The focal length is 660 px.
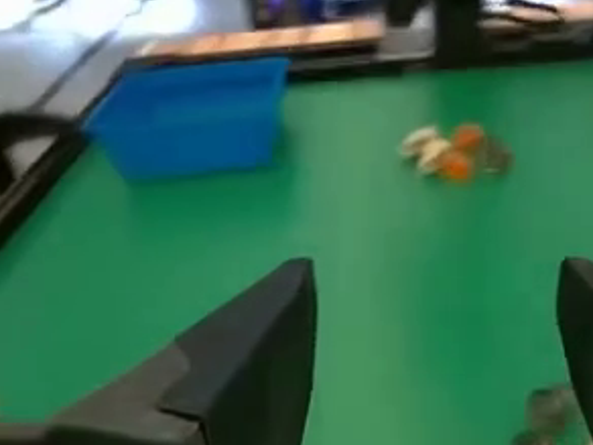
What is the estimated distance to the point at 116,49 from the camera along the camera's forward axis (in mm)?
3419

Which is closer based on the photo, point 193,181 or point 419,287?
point 419,287

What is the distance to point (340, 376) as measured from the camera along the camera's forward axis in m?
0.355

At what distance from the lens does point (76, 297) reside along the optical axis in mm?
454

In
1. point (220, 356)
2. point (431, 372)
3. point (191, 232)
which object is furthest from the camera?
point (191, 232)

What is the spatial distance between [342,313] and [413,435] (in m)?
0.098

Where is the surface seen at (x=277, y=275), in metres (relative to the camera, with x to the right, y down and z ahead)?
(-0.003, 0.008, 0.102)

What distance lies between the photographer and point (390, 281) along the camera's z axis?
0.412 meters

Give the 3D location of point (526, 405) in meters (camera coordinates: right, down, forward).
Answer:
(0.112, 0.089, 0.314)

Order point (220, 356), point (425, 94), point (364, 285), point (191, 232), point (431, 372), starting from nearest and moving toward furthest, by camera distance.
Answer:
point (220, 356) → point (431, 372) → point (364, 285) → point (191, 232) → point (425, 94)

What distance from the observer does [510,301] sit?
0.376 meters

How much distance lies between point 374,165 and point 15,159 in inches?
13.54

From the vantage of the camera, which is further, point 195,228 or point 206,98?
point 206,98

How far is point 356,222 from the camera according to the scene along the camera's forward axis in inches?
18.51

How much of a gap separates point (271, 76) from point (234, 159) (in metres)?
0.105

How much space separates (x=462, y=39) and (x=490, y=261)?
1.023ft

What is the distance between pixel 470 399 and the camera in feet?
1.065

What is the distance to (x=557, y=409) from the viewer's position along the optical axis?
30.5 centimetres

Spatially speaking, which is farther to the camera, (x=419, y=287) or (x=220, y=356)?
(x=419, y=287)

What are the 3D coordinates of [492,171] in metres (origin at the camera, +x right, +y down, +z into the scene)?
(0.150, -0.039, 0.488)

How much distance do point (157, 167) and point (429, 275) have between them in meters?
0.261

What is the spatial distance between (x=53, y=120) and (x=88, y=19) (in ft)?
11.777

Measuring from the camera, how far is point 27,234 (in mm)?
530
